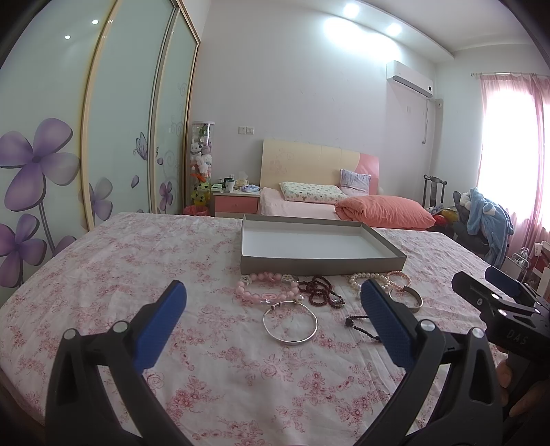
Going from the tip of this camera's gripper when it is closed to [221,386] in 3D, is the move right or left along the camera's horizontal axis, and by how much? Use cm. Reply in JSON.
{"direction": "left", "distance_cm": 4.9}

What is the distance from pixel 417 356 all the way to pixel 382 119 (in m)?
2.987

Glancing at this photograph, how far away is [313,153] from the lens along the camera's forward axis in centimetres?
229.9

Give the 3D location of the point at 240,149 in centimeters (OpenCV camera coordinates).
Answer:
(-37.7, -83.7, 226.2)

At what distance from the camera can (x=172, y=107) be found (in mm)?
1574

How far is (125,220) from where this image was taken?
481 millimetres

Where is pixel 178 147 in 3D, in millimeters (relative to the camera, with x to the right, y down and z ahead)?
(-999, -802, 1936)

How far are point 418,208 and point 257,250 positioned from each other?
1493 mm

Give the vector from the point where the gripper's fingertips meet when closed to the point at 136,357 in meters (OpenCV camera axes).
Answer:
(-0.049, 0.013, -0.078)

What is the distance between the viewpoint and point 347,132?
231.2 centimetres

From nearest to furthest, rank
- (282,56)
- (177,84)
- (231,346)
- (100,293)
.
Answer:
1. (231,346)
2. (100,293)
3. (177,84)
4. (282,56)

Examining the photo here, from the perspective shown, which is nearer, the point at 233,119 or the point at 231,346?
the point at 231,346

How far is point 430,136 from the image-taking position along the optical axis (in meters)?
2.411

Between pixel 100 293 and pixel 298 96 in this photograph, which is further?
pixel 298 96

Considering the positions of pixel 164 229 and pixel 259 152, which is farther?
pixel 259 152

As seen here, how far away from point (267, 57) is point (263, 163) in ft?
4.364

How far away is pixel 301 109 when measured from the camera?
2167 millimetres

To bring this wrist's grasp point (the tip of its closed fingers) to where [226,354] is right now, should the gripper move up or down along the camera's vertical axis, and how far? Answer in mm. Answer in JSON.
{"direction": "down", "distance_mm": 103}

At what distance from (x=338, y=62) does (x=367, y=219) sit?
2.109 meters

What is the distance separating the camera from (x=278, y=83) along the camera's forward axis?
2.031 m

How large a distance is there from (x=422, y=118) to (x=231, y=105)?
274.6 cm

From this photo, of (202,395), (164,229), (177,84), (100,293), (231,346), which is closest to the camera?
(202,395)

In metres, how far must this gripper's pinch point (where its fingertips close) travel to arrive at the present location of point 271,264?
0.201

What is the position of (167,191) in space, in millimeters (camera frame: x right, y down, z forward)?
(-1004, -300, 1789)

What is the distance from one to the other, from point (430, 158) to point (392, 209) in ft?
7.340

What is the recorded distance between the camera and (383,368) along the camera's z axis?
0.170 m

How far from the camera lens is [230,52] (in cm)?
181.8
